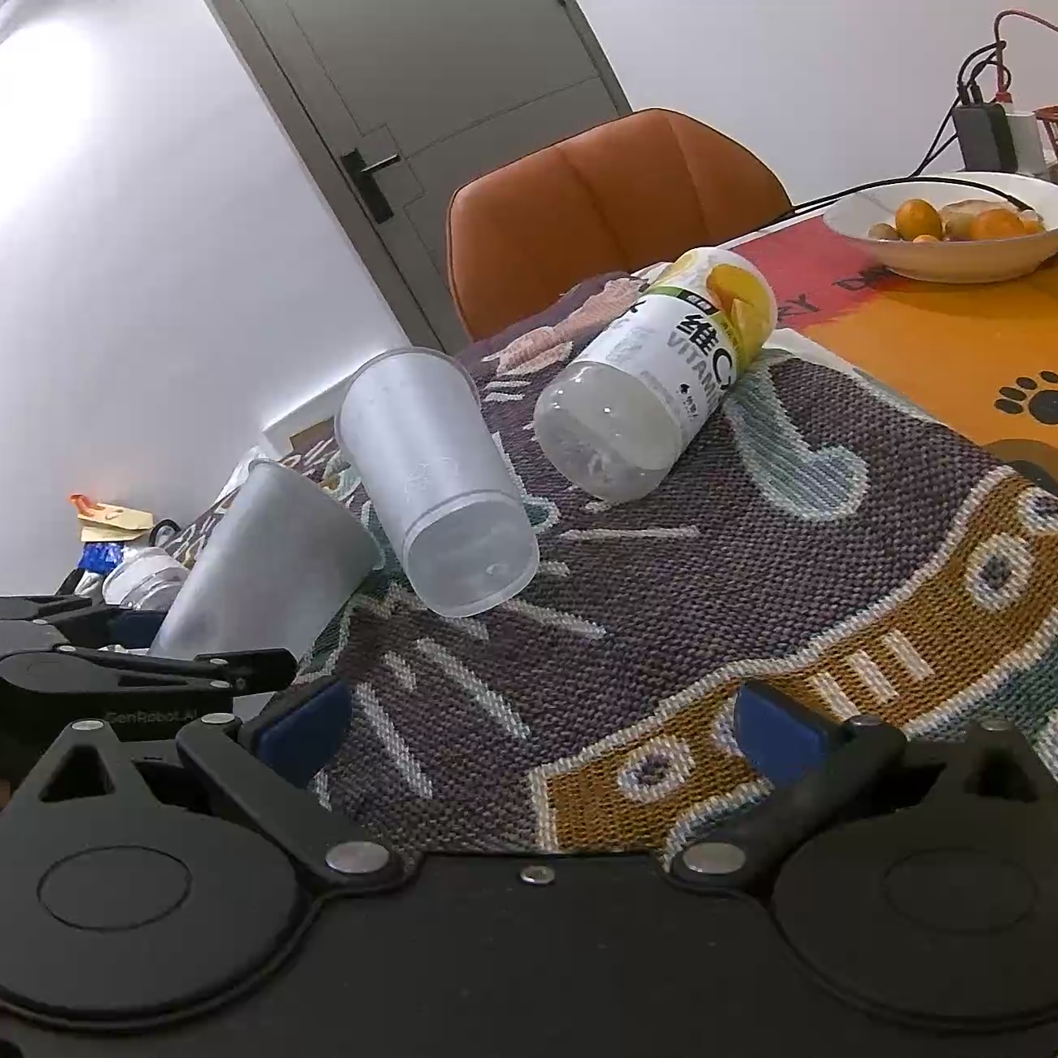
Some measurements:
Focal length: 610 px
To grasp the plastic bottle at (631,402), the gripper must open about 5.5 cm.
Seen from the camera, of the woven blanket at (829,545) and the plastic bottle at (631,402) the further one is the plastic bottle.
